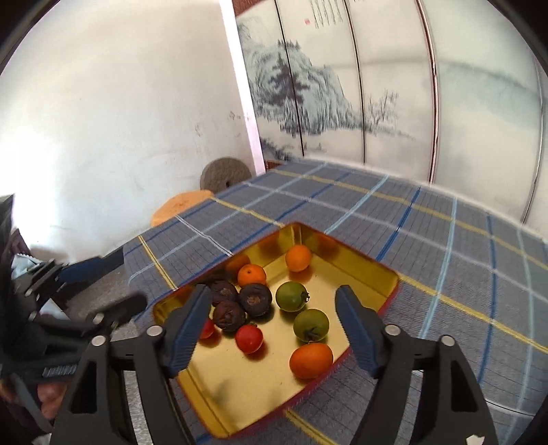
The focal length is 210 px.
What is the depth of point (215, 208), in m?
0.50
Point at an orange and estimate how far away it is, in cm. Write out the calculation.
Location: (299, 255)
Edge pixels: (286, 264), (310, 251)
Span in the image = √((310 - 286)² + (264 - 251)²) = 27 px
Real span ≈ 3.7 cm
Distance from the camera = focal length · real span / span in the image = 210 · 3.7 / 27 = 28.8 cm
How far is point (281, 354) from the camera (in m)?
0.20
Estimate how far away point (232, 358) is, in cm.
19.9
